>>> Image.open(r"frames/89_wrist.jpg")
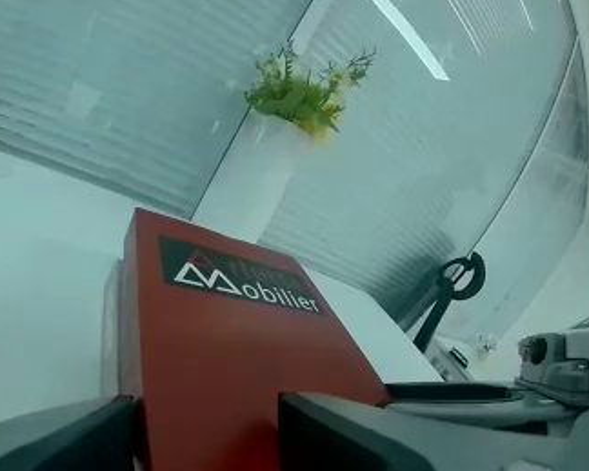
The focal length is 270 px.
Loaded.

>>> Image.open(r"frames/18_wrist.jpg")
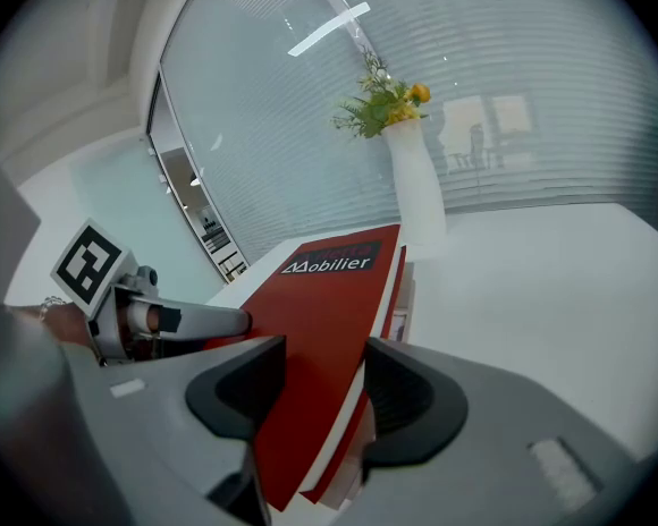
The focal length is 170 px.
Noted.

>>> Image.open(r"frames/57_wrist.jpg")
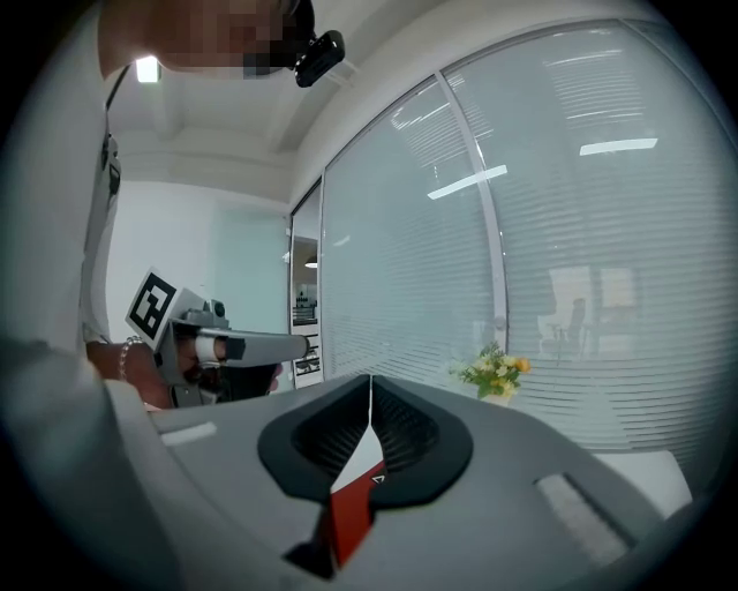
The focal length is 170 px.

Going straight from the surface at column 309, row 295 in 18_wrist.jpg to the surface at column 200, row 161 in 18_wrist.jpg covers 1154mm.
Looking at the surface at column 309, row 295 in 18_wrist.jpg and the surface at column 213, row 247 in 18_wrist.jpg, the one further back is the surface at column 213, row 247 in 18_wrist.jpg.
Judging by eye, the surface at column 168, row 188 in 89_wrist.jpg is 479mm from the camera.
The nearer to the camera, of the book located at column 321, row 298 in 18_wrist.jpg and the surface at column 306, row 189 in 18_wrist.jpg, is the book located at column 321, row 298 in 18_wrist.jpg.
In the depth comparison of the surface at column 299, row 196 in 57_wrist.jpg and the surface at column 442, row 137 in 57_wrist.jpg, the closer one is the surface at column 442, row 137 in 57_wrist.jpg.
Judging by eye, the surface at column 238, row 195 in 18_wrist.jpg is 771mm from the camera.
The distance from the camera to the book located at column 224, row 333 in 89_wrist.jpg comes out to 114mm.
